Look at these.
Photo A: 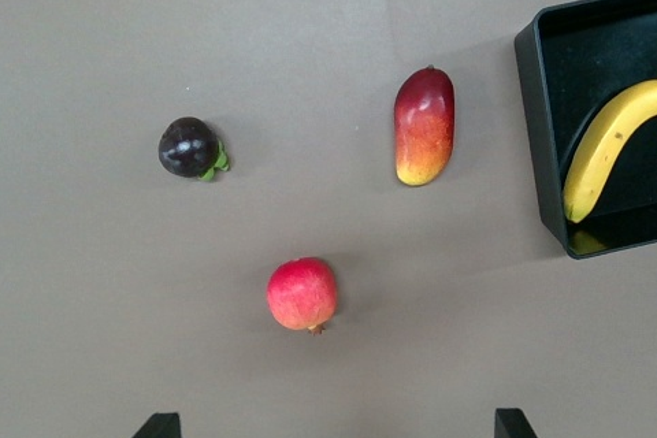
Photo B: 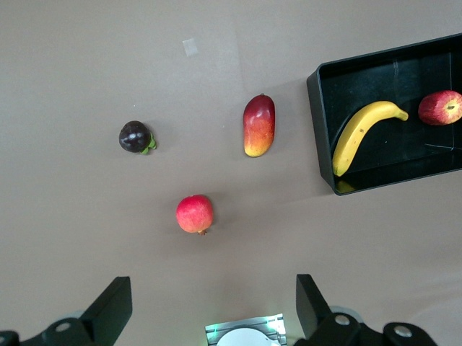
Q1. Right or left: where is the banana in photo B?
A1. Right

